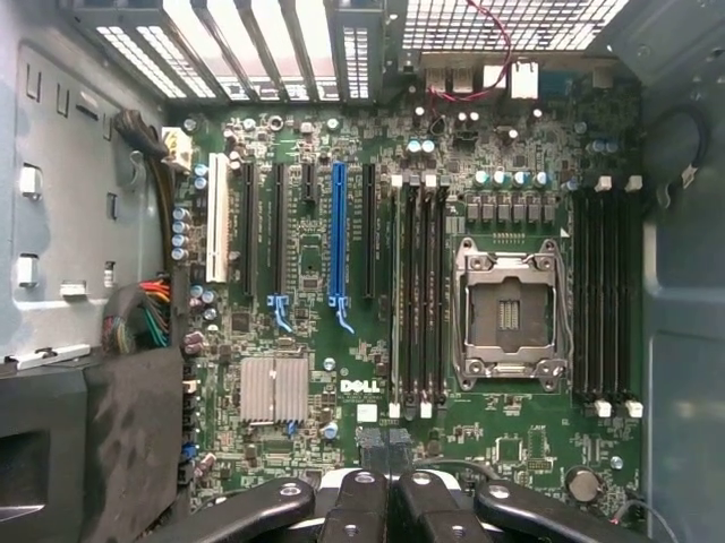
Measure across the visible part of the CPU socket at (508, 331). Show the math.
Physical size ~ 8.6 cm
Opposite edges: (508, 377), (510, 252)
Size in the image = sqrt((510 - 508)**2 + (377 - 252)**2) = 125 px
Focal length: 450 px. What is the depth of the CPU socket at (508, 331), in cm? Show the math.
Depth = focal length * physical size / size in the image = 450 * 8.6 / 125 = 31.0 cm
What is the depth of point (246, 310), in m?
0.313
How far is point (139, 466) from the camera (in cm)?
23.6
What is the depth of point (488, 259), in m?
0.307
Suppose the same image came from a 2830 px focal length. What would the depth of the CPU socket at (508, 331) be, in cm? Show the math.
Depth = focal length * physical size / size in the image = 2830 * 8.6 / 125 = 194.7 cm
